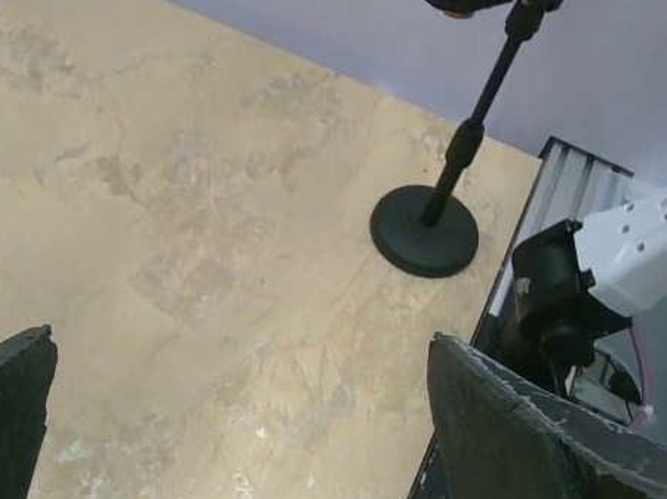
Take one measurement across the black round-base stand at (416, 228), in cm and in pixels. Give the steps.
True size ≈ 10.7 cm
Edge pixels: (375, 208), (473, 257)
Size in pixels = sqrt((473 - 375)^2 + (257 - 208)^2) = 110 px
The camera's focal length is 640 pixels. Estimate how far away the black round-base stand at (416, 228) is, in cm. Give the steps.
Depth = focal length * true size / size in pixels = 640 * 10.7 / 110 = 62.3 cm
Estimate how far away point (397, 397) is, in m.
0.540
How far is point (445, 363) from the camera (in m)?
0.131
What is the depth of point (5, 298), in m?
0.560
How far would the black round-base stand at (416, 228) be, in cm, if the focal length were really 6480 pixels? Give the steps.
Depth = focal length * true size / size in pixels = 6480 * 10.7 / 110 = 630.3 cm
